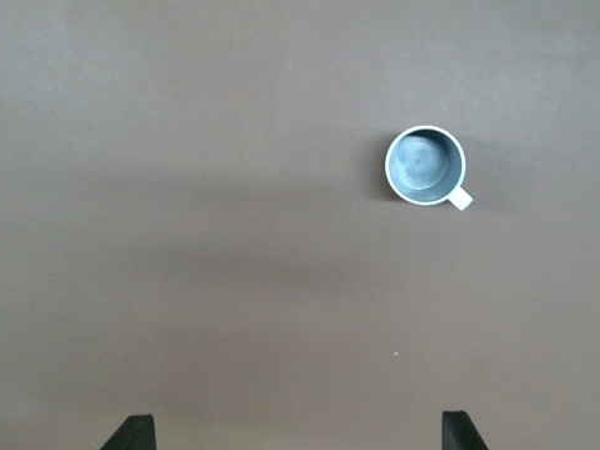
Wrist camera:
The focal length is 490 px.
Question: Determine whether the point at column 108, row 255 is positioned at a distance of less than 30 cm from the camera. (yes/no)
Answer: No.

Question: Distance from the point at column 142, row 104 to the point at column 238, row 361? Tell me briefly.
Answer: ~36.5 cm

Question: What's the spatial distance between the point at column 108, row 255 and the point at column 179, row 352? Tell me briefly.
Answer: They're about 16.7 cm apart.

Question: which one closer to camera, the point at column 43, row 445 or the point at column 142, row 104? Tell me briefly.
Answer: That's the point at column 142, row 104.

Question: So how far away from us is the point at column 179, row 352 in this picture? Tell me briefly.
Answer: Close to 69.9 cm.

